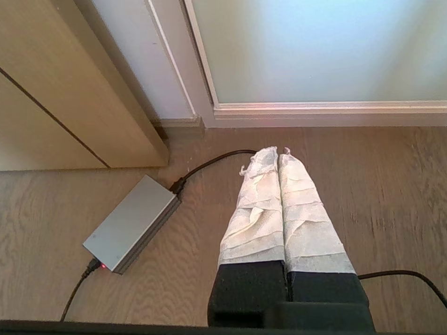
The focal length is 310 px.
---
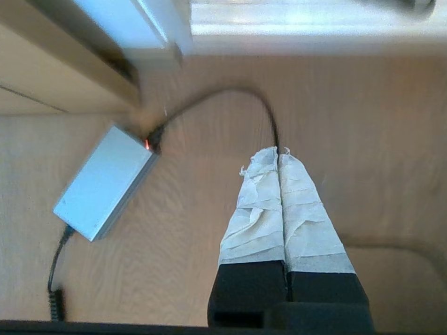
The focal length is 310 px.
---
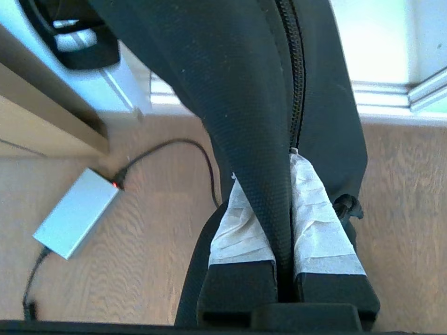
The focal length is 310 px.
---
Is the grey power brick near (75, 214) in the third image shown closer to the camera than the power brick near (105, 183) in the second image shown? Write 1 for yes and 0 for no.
0
